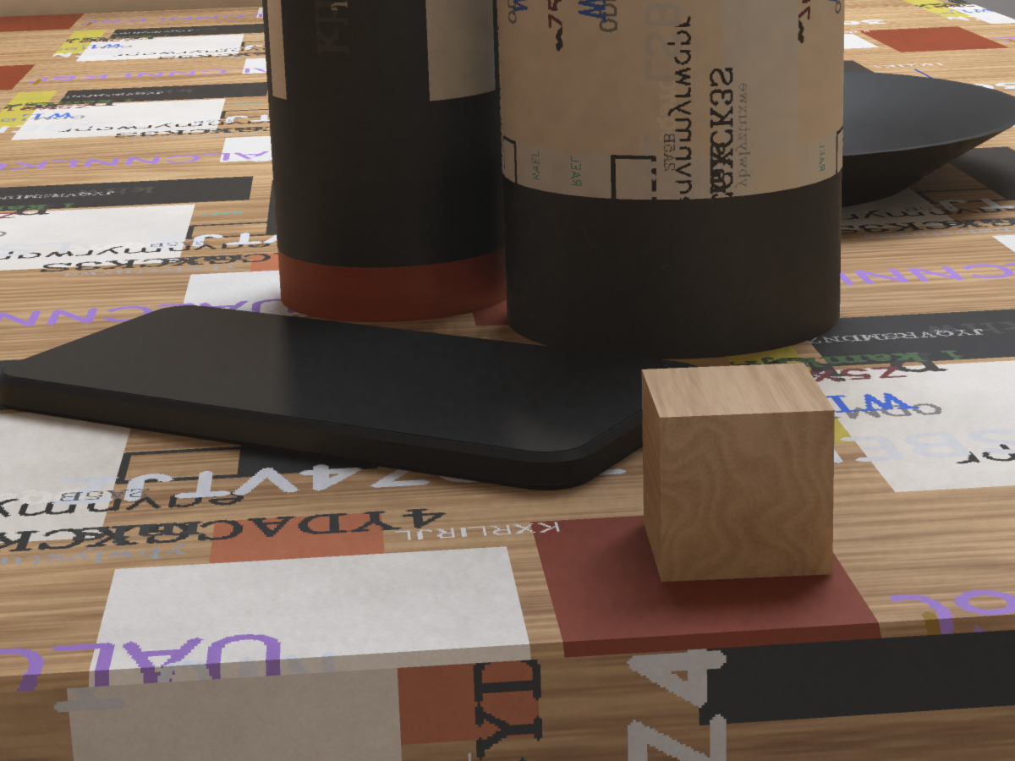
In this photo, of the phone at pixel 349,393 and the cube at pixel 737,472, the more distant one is the phone.
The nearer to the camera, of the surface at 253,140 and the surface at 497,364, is the surface at 497,364.
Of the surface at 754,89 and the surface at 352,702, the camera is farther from the surface at 754,89.
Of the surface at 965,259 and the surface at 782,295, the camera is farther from the surface at 965,259.
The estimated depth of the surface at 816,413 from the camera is 37.8cm.
